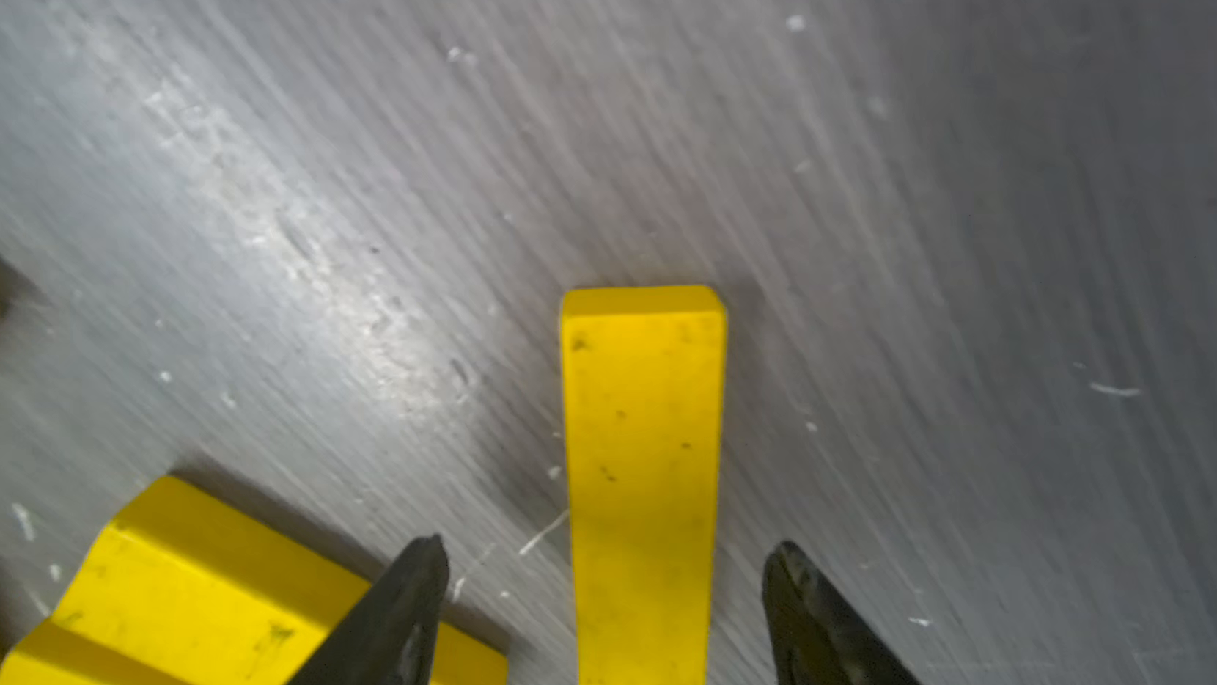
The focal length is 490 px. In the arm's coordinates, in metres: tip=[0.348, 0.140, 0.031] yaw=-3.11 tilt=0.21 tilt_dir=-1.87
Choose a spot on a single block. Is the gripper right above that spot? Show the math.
Single block: at (641, 485)
Spot straight below the gripper: (629, 551)
Offset right in the picture ≈ 0.001 m
Offset up in the picture ≈ 0.015 m
Picture right, in the arm's axes = (cos(yaw), sin(yaw)) = (cos(-3.11), sin(-3.11)) = (-1.000, -0.032)
Picture up, in the arm's axes = (-sin(yaw), cos(yaw)) = (0.032, -1.000)
Move = offset right × picture right + offset up × picture up = 0.001 × (-1.000, -0.032) + 0.015 × (0.032, -1.000) = (-0.001, -0.015) m
Target = tip + move = (0.348, 0.140) + (-0.001, -0.015) = (0.347, 0.125) m
Length of the move = √((-0.001)² + (-0.015)²) = 0.015 m
Lined up (within 0.02 m)? 0.015 < 0.02, so yes
